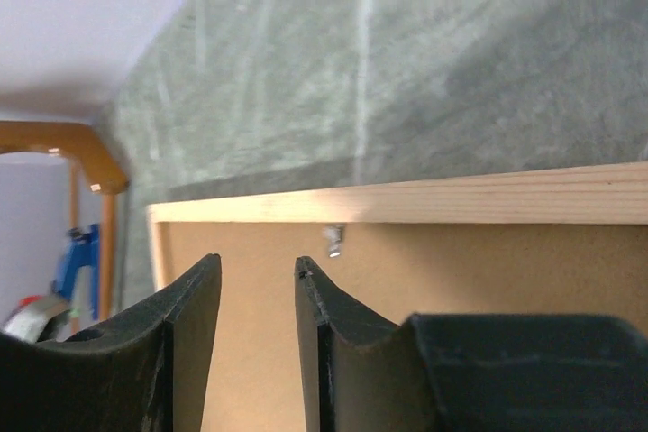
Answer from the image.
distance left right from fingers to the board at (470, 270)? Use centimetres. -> 7.3 centimeters to the right.
